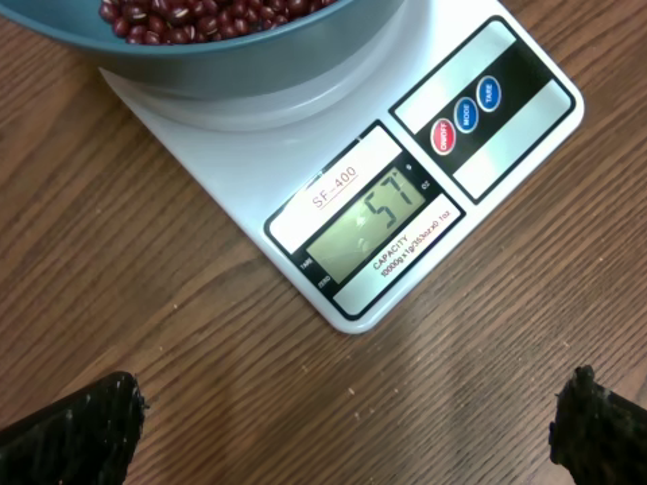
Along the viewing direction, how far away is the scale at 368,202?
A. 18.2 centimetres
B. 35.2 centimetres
A
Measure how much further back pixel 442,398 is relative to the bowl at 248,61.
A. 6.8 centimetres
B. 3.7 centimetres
A
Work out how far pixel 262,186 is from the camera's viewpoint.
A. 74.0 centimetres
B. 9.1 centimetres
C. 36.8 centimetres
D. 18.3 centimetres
D
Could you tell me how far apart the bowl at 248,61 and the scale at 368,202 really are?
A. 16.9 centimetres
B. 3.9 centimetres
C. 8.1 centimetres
C
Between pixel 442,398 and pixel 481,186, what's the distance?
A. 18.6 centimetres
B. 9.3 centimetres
B
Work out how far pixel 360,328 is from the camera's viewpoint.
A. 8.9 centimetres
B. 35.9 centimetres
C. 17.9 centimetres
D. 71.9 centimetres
C
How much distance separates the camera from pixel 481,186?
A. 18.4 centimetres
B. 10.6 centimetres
A
